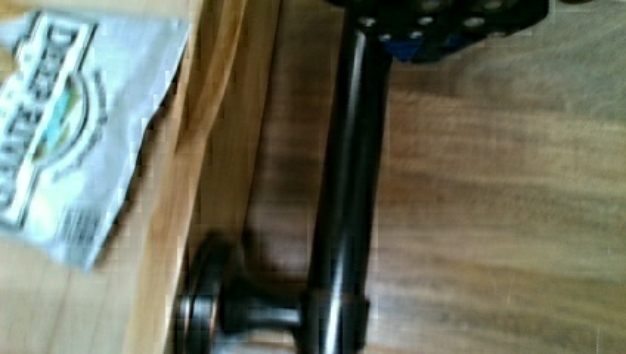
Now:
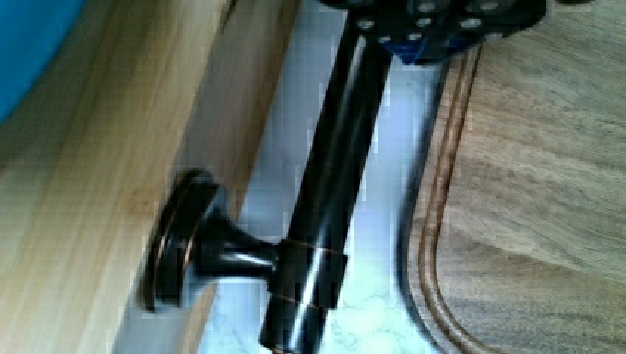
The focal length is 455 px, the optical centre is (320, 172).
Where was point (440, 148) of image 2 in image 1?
hidden
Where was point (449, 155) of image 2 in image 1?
hidden
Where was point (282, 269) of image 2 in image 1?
moved
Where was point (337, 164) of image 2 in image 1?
moved
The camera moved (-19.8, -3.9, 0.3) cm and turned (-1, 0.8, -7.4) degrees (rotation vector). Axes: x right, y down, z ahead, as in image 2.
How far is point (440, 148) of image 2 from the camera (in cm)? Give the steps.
Match in image 1: hidden, so can't triangulate
Depth ≈ 24.4 cm
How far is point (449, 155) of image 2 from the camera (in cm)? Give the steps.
Match in image 1: hidden, so can't triangulate
Depth ≈ 24.4 cm
